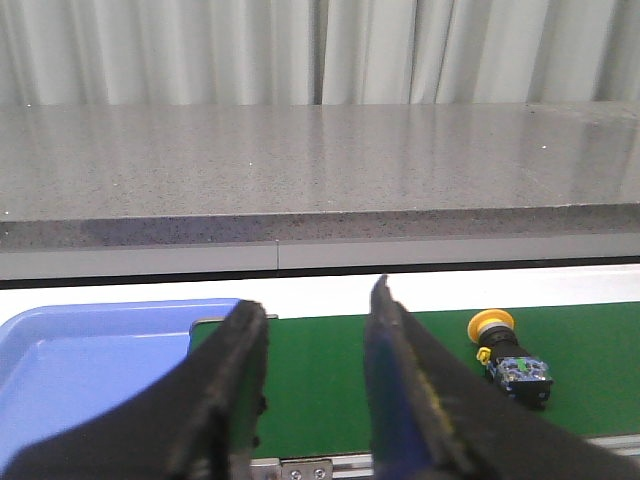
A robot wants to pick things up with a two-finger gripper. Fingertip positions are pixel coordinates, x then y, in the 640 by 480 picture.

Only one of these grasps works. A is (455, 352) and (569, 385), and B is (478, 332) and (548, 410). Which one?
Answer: A

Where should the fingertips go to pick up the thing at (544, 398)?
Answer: [[459, 359], [551, 364]]

